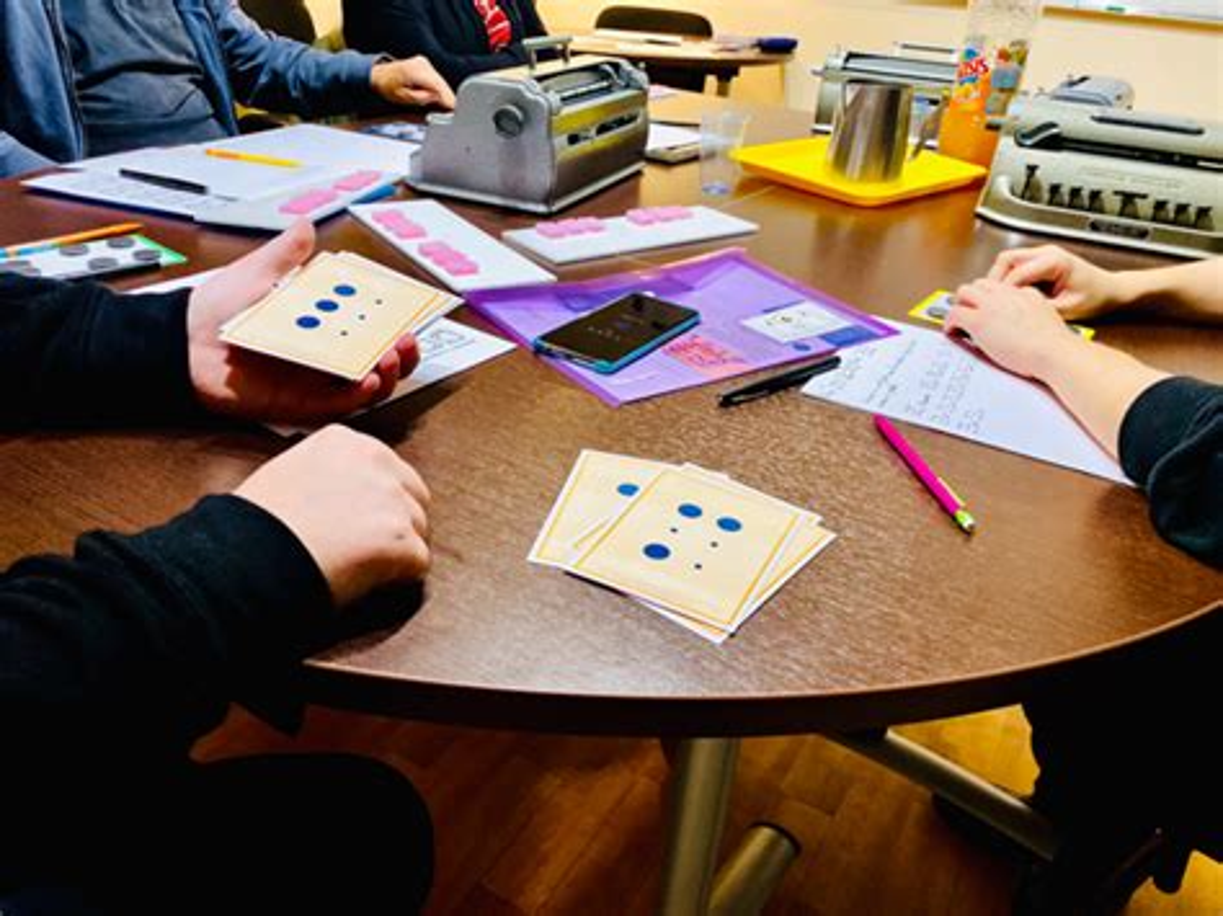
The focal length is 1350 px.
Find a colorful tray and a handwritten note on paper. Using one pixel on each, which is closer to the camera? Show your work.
Colorful tray: pixel (855, 192), depth ≈ 146.0 cm
Handwritten note on paper: pixel (961, 398), depth ≈ 101.1 cm
Comparison: 101.1 < 146.0
Answer: handwritten note on paper
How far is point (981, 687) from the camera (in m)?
0.764
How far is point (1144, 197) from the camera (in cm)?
136.0
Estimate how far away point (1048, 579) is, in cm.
82.8
